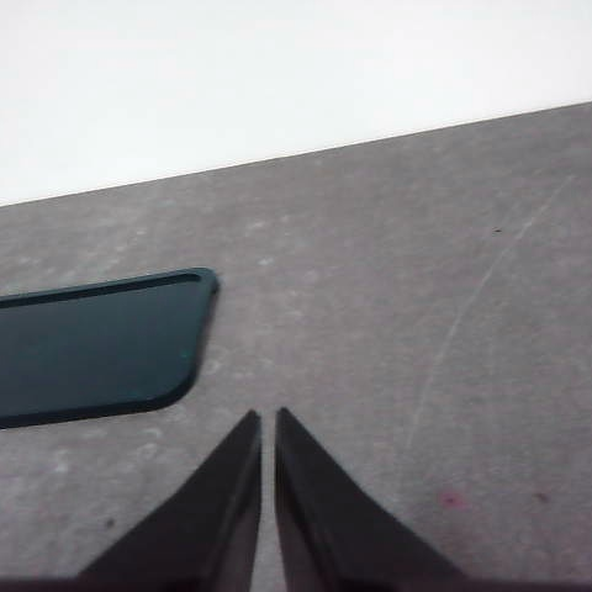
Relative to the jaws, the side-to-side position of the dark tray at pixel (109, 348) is 111 millimeters to the left.
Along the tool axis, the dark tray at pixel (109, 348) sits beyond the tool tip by 250 millimeters.
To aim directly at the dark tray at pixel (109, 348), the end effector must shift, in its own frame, down.
